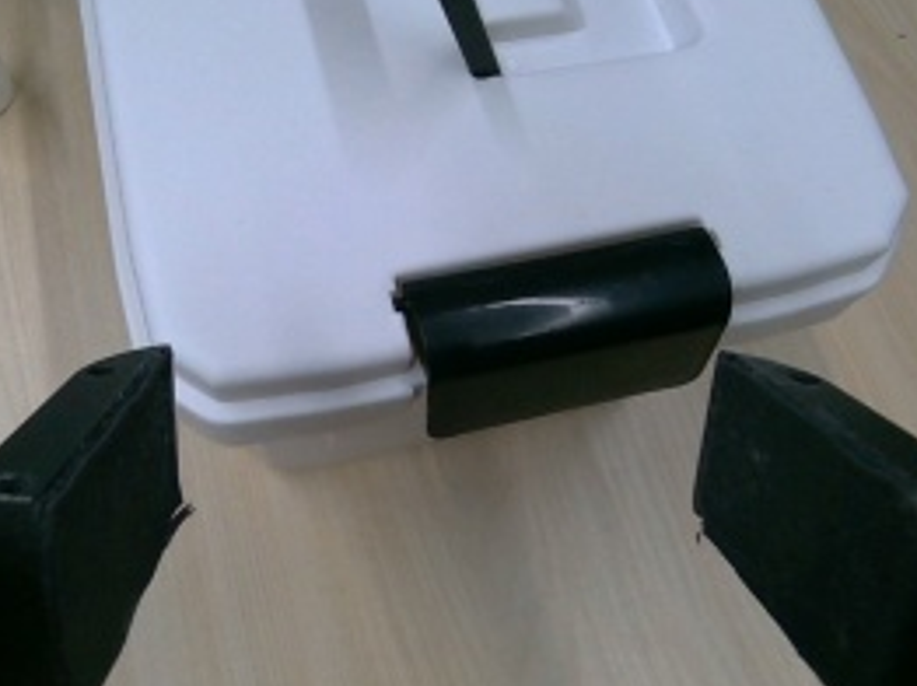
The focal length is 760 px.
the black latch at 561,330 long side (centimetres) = 7
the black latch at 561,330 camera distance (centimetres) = 15
